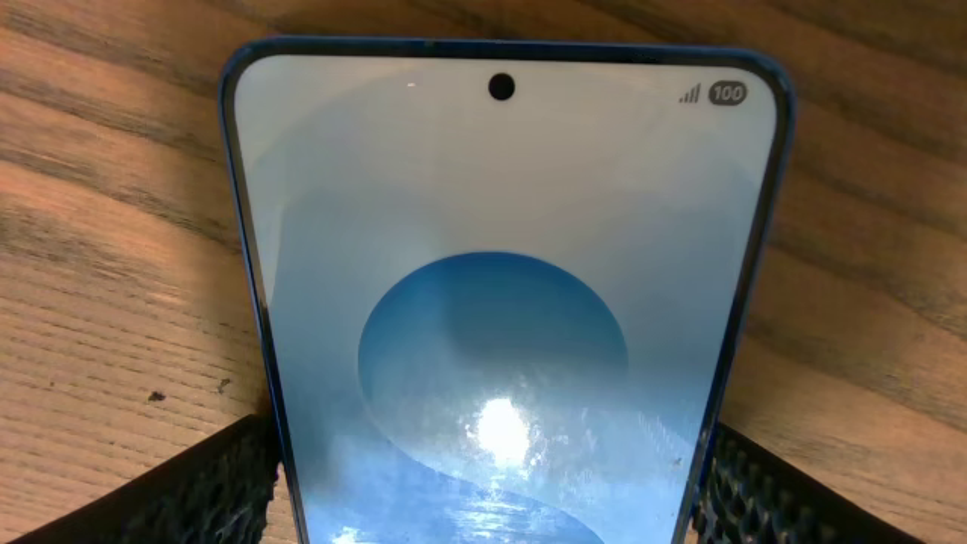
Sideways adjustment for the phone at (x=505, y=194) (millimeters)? right 3 millimeters
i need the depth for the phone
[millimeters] 66 millimeters
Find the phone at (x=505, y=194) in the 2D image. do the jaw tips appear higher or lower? lower
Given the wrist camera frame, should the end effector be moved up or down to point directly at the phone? up
